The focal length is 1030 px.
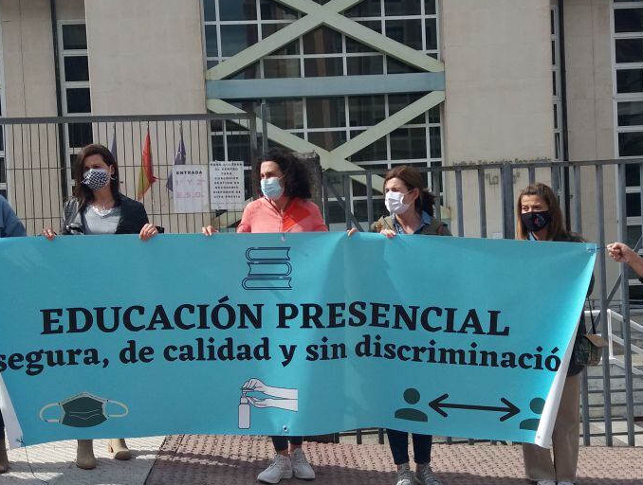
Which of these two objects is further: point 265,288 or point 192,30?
point 192,30

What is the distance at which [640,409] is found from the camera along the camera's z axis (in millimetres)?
10682

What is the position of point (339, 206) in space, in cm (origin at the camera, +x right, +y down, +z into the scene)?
(14, -27, 797)

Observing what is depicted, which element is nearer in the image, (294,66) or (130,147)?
(130,147)

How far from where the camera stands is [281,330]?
19.7ft

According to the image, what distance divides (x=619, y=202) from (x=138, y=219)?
11.2 feet

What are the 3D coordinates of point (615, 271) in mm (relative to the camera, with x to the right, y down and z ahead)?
(6216, 608, 21490)

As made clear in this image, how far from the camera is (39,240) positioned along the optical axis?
19.6 feet

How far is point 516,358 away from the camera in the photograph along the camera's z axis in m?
5.86

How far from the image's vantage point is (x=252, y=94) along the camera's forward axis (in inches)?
905

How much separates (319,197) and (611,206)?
15348 mm

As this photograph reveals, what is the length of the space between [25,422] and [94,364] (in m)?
0.50

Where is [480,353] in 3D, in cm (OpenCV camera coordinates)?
(92, 64, 590)

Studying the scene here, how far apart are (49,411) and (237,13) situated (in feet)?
60.2

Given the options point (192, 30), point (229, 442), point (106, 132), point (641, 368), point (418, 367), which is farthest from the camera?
point (192, 30)

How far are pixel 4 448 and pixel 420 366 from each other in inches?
101

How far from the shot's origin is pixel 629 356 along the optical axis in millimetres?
7553

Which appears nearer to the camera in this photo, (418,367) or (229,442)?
(418,367)

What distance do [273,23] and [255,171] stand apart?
54.6ft

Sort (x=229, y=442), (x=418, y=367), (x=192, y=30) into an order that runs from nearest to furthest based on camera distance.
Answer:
(x=418, y=367) < (x=229, y=442) < (x=192, y=30)

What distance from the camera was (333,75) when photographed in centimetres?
2327

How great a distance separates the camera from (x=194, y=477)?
6.19 meters

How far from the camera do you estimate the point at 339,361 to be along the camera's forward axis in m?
6.00
